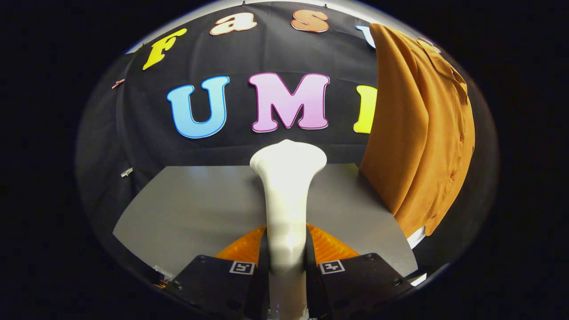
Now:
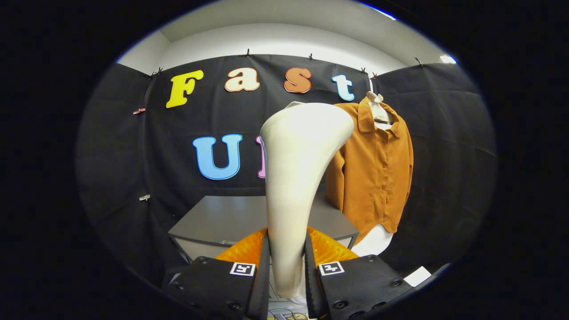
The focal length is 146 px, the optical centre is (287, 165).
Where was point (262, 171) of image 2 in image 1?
[258, 124]
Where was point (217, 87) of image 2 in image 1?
[200, 35]
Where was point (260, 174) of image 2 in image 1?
[256, 127]
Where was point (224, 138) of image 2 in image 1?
[204, 84]
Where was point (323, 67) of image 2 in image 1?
[343, 16]
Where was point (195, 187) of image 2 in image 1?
[174, 152]
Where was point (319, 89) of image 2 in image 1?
[341, 31]
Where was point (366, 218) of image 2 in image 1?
[417, 218]
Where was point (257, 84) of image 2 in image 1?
[253, 24]
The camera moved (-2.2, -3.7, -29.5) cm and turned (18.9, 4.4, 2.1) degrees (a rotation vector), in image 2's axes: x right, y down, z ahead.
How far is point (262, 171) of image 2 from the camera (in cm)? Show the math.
Same point in image 1: (258, 124)
Lens distortion: too large to triangulate
Depth by eye ≈ 96.5 cm
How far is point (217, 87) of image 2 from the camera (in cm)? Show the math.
Same point in image 1: (200, 35)
Lens distortion: too large to triangulate
Depth by eye ≈ 76.5 cm
